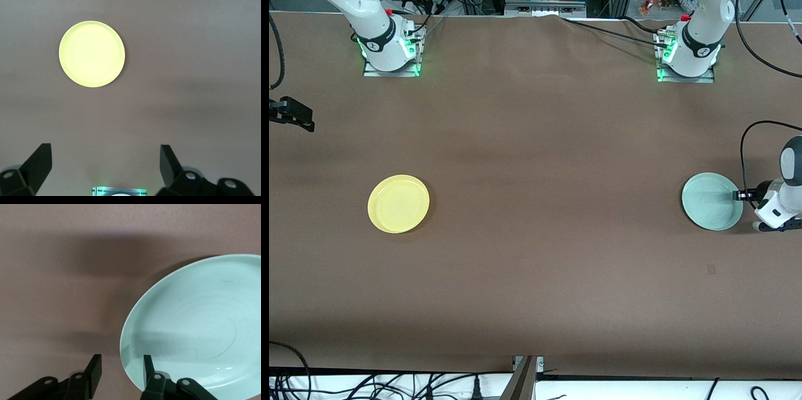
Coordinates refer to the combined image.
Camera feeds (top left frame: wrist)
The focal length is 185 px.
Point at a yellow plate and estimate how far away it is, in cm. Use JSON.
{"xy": [92, 53], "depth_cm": 53.1}
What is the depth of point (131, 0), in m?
0.500
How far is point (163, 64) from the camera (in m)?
0.539
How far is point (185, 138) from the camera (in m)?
0.590
